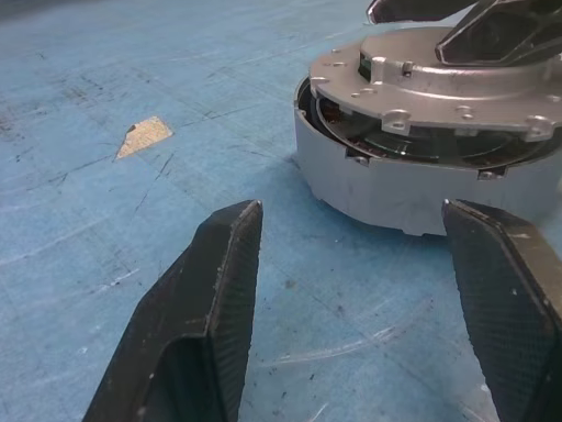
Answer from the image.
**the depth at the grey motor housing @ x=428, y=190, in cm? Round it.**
About 13 centimetres.

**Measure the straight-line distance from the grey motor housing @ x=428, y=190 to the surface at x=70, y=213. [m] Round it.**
I get 0.13 metres.

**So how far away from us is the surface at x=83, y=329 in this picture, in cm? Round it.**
The depth is 13 centimetres.

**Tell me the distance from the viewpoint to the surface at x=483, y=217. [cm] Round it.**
That's 9 centimetres.

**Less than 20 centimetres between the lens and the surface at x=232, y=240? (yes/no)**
Yes.

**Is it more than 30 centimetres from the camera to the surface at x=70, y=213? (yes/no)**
No.

